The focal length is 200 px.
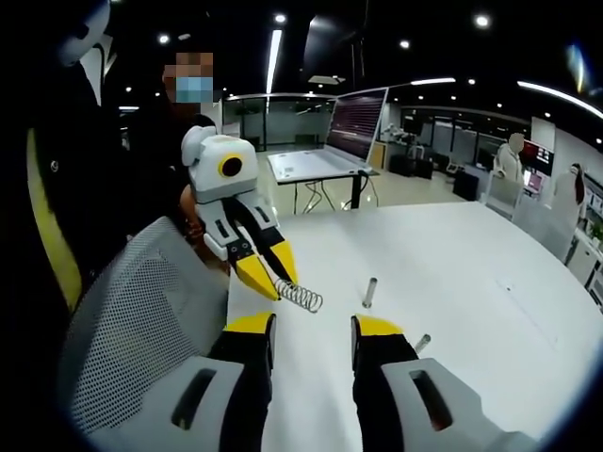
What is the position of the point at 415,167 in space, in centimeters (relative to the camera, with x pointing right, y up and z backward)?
(260.3, 153.6, -428.3)

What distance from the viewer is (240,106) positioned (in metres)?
4.807

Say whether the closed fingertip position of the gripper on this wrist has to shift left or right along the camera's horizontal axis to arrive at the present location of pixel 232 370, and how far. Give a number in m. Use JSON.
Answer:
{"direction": "left", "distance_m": 0.032}

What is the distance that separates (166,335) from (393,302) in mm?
347

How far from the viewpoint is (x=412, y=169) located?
4325 mm

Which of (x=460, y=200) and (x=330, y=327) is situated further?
(x=460, y=200)

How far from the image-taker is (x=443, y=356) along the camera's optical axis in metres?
0.199

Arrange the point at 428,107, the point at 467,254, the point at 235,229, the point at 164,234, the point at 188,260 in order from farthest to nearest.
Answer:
the point at 428,107, the point at 467,254, the point at 188,260, the point at 164,234, the point at 235,229

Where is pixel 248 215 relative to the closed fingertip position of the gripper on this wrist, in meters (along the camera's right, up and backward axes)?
(-0.075, 0.078, -0.096)

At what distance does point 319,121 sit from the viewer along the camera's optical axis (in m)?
5.281

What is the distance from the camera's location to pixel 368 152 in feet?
1.617

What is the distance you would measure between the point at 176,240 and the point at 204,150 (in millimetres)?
160

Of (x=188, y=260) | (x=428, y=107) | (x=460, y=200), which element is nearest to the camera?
(x=188, y=260)

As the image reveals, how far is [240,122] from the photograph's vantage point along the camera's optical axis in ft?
16.580

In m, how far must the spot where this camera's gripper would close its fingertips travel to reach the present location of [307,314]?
0.179

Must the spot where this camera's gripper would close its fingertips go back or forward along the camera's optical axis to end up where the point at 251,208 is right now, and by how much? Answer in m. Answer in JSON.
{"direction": "forward", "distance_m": 0.094}

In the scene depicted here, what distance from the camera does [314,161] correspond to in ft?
2.025

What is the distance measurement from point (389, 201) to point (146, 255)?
3.052 meters

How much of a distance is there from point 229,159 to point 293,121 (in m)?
5.983

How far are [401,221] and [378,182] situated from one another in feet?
11.344

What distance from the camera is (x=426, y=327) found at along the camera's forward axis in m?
0.252

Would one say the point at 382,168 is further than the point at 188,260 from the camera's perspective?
Yes

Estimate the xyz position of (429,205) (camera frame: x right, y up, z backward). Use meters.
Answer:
(0.492, 0.096, -0.714)

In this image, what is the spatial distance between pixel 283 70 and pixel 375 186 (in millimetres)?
3711

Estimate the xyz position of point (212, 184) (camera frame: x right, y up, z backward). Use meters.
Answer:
(-0.102, 0.047, -0.187)

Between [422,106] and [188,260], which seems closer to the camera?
[188,260]

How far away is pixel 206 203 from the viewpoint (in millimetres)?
201
